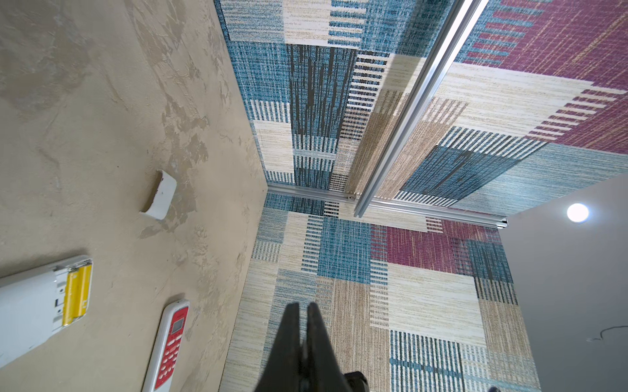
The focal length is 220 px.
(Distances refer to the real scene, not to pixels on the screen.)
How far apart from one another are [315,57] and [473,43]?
0.28 m

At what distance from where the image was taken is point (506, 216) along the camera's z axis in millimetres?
841

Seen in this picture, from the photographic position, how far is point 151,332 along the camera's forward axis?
0.31 meters

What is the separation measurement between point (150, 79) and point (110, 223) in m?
0.15

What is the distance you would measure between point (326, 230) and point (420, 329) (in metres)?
0.43

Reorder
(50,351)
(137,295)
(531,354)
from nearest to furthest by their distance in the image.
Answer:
(50,351) → (137,295) → (531,354)

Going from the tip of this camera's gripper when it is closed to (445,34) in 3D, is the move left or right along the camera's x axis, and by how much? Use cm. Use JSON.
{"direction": "right", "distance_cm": 21.4}

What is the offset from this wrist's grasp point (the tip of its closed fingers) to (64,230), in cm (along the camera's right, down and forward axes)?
(-19.8, -1.8, 9.0)

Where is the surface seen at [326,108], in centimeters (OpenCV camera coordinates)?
(6.5, -19.3, 55.9)

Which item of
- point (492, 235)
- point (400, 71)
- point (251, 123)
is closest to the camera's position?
point (400, 71)

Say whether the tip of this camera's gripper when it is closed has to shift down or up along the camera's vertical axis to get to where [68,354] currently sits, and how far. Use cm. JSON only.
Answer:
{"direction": "down", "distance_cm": 9.2}

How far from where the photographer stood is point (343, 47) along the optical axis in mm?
426

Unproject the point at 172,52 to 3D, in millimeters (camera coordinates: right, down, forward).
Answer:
(-163, -163, 278)

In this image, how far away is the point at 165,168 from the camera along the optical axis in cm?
29.5

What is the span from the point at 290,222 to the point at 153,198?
2.128ft

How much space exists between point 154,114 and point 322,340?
29.5 cm

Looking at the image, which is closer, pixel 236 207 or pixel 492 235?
pixel 236 207

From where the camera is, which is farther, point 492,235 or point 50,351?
point 492,235

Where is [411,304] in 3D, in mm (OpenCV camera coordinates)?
(379, 372, 754)

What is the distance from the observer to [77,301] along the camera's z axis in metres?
0.19

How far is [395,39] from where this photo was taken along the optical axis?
39.8cm

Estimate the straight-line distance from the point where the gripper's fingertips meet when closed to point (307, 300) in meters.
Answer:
0.74

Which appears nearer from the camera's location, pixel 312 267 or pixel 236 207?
pixel 236 207

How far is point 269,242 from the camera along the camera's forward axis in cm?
85.4

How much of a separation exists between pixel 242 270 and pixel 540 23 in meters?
0.81

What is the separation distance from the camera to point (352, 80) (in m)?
0.48

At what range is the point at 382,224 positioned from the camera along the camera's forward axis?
0.88 meters
